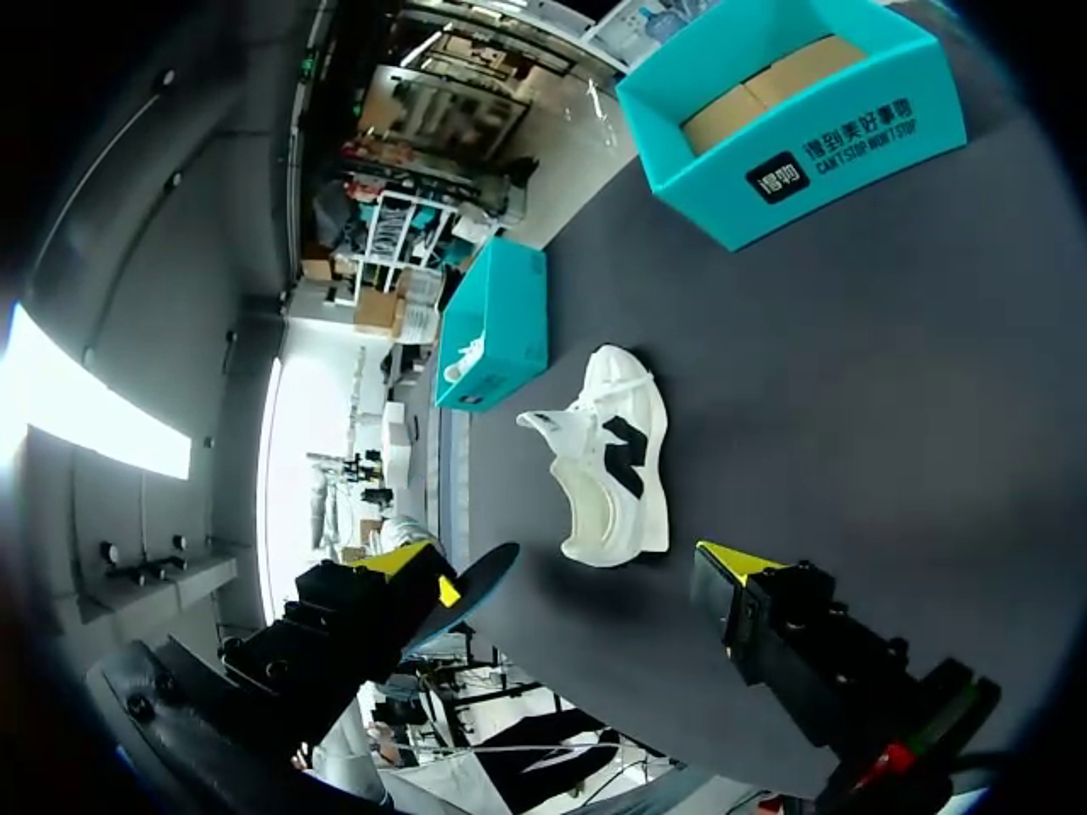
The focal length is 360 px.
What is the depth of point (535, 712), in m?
1.976
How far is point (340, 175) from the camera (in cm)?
219.8
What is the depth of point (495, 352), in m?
0.639
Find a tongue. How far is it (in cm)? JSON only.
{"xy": [564, 432], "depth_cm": 38.7}
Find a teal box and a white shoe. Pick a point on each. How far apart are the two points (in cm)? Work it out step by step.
Teal box: at (500, 301), depth ≈ 66.6 cm
White shoe: at (605, 440), depth ≈ 41.2 cm
Offset in the image plane ≈ 31.0 cm
Depth offset = 66.6 − 41.2 = 25.4 cm
Distance = √(offset in the image plane² + depth offset²) = √(31.0² + 25.4²) = 40.1 cm
